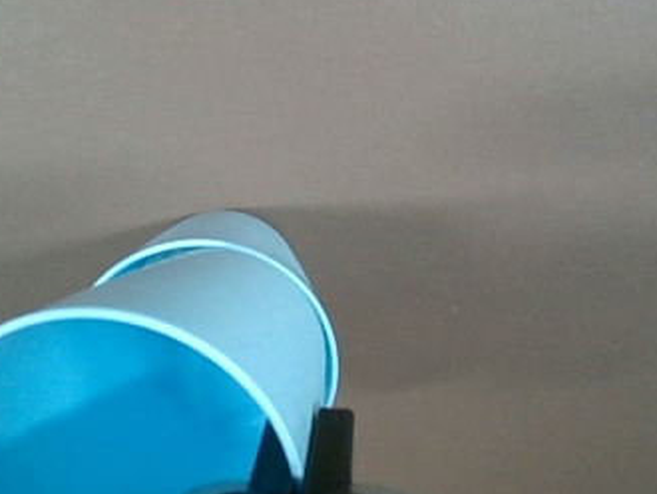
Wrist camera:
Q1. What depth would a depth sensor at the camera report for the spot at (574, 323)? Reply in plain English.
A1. 30.7 cm, roughly.

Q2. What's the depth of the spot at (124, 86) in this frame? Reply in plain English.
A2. The camera is 27.6 cm from the spot at (124, 86).

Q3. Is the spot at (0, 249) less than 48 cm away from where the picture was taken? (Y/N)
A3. Y.

